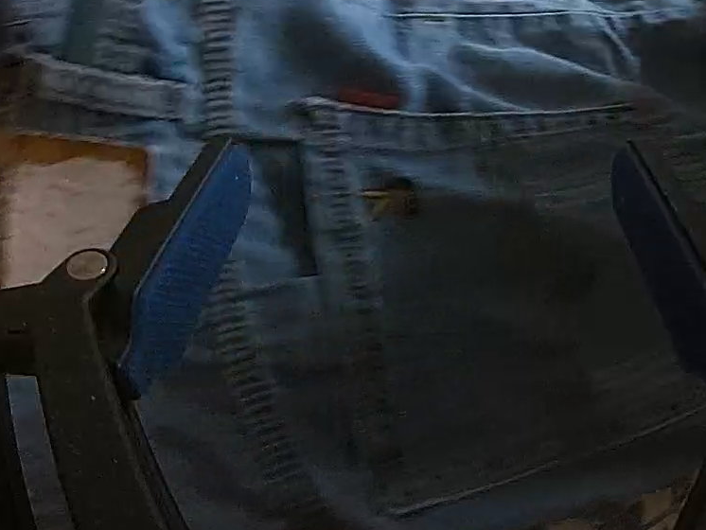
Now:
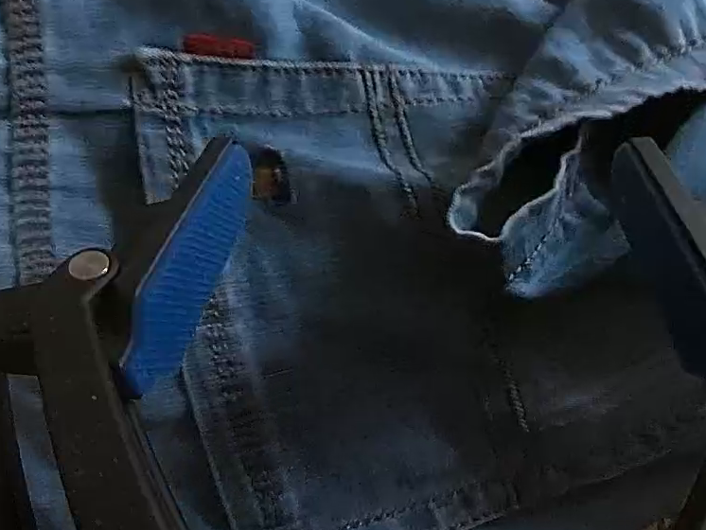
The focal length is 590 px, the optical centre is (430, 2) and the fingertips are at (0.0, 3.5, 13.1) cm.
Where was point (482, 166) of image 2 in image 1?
[561, 190]
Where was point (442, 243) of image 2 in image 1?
[532, 248]
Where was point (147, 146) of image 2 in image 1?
[310, 170]
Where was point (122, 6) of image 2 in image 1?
[293, 64]
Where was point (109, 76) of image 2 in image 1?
[282, 115]
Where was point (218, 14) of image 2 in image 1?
[365, 76]
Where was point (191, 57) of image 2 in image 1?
[346, 106]
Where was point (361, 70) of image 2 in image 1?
[472, 117]
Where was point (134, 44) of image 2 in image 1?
[303, 93]
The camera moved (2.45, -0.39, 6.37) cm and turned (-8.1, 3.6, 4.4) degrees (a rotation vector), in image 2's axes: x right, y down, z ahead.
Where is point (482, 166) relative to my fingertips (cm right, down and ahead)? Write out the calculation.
Same point in image 1: (561, 190)
Lens distortion: too large to triangulate
Depth ~ 15.2 cm
Right of the camera ~ 1.4 cm
Down from the camera ~ 4.4 cm
From the fingertips = (right, down, depth) - fingertips = (1.4, 4.4, 15.2) - (0.0, 3.5, 13.1) = (1.4, 0.9, 2.1) cm
Would the fingertips close on that exact spot? no
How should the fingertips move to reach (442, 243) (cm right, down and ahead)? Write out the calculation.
Same point in image 1: (532, 248)
Lens distortion: too large to triangulate
Depth ~ 14.5 cm
Right of the camera ~ 0.3 cm
Down from the camera ~ 6.3 cm
From the fingertips = (right, down, depth) - fingertips = (0.3, 6.3, 14.5) - (0.0, 3.5, 13.1) = (0.3, 2.8, 1.4) cm
Would the fingertips close on that exact spot? no
